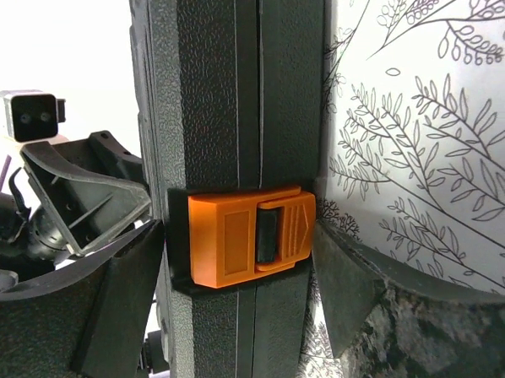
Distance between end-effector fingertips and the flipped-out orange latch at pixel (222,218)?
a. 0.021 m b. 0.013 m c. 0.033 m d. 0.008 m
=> c
